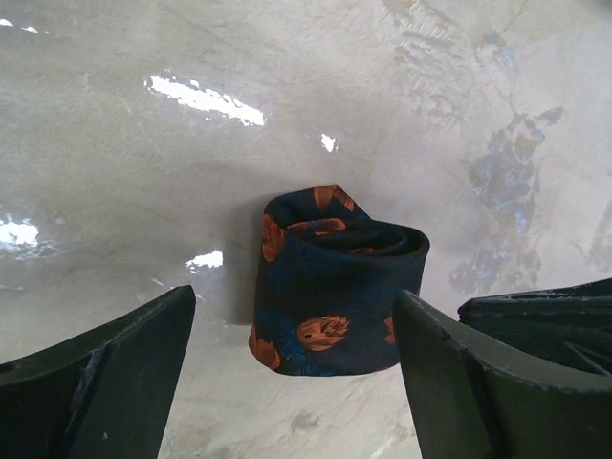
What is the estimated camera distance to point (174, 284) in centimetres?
18.4

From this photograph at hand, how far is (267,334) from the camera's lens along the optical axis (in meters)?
0.175

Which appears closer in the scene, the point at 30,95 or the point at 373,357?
the point at 30,95

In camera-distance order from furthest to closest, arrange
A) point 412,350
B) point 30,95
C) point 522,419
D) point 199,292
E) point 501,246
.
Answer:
point 501,246 > point 199,292 > point 30,95 > point 412,350 > point 522,419

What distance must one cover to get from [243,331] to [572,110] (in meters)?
0.321

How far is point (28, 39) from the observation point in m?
0.135

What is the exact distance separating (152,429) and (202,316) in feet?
0.293

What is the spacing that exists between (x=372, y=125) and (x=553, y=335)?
0.140 m

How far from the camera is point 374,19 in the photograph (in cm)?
20.1

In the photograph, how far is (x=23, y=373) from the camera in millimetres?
66

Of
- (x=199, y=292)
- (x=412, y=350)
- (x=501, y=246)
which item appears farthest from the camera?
(x=501, y=246)

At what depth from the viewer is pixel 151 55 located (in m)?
0.155

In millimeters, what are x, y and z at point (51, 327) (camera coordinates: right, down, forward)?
(-115, 42, 162)

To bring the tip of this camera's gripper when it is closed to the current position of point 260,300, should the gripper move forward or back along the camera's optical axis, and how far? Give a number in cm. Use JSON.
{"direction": "forward", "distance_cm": 2.8}

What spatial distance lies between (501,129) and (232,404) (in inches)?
10.40

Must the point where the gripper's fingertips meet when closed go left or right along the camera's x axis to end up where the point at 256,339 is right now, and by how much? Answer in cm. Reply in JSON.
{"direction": "left", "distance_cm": 1.9}

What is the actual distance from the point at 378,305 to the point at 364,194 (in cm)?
8.1

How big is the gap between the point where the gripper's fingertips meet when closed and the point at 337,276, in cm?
2.2

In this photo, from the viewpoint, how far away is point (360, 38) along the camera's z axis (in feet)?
0.654

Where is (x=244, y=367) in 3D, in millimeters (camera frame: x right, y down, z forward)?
(-40, 79, 217)

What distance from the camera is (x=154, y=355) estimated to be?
10.9 centimetres

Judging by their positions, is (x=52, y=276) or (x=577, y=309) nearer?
(x=577, y=309)

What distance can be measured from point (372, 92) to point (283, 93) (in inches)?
2.20

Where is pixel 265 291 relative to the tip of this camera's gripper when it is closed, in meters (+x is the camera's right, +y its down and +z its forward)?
(-0.014, 0.003, 0.025)

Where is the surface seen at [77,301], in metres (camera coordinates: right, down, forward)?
(-0.104, 0.031, 0.164)

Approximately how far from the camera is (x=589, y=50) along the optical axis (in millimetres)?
303
